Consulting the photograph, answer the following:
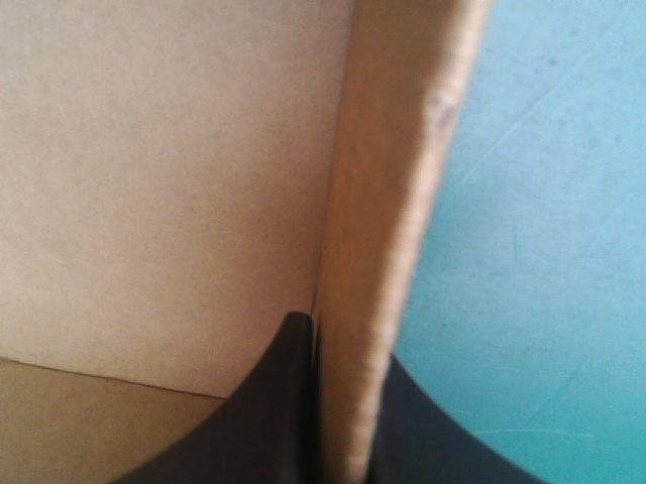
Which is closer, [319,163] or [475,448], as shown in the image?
[475,448]

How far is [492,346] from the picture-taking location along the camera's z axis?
0.173 metres

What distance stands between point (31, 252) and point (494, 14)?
0.160m

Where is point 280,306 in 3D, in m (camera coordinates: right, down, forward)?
(-0.014, 0.030, 0.168)

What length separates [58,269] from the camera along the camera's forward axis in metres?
0.165

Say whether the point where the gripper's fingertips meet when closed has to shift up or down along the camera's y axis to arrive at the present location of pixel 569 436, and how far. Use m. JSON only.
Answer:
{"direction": "down", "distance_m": 0.047}

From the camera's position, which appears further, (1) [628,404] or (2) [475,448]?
(1) [628,404]

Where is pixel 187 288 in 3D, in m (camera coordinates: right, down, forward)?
(-0.045, 0.024, 0.167)

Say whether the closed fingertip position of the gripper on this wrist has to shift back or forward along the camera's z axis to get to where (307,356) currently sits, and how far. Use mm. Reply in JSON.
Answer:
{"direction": "back", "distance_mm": 24}

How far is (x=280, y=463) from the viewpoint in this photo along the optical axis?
6.3cm

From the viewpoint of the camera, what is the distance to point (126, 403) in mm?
172

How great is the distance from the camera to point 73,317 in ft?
0.555

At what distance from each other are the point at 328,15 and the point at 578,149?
0.282 feet

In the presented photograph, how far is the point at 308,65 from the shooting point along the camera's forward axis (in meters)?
0.147

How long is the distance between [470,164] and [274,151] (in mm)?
62

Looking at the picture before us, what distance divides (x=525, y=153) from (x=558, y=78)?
23 mm

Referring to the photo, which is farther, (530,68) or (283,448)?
(530,68)

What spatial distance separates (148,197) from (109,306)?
4.1 centimetres

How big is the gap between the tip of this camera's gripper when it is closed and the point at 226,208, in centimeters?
6.0

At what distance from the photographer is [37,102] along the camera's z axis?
149 mm

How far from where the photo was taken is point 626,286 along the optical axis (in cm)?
16.6

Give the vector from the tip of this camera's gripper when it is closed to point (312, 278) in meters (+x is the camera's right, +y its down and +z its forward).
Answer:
(-0.004, -0.012, 0.042)

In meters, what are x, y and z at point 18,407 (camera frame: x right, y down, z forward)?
(-0.100, 0.063, 0.166)

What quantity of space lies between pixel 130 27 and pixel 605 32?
135 mm

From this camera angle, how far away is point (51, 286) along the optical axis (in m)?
0.166
